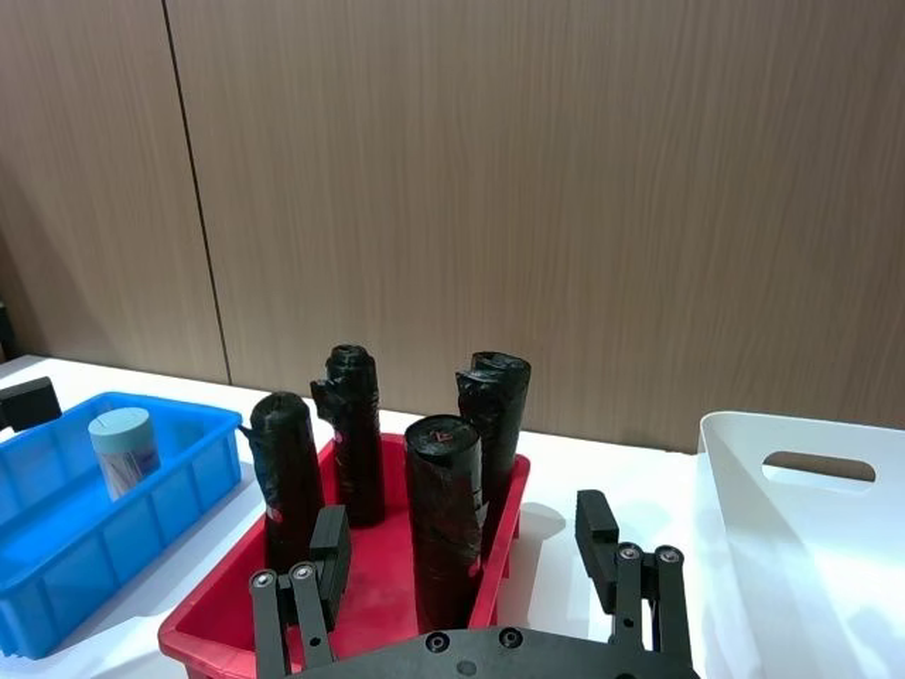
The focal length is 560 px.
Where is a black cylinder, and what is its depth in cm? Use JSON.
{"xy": [441, 442], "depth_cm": 32.2}
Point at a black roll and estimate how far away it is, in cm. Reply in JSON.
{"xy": [280, 439], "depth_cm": 34.7}
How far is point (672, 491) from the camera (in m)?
0.543
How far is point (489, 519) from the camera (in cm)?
43.7
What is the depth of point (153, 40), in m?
0.614
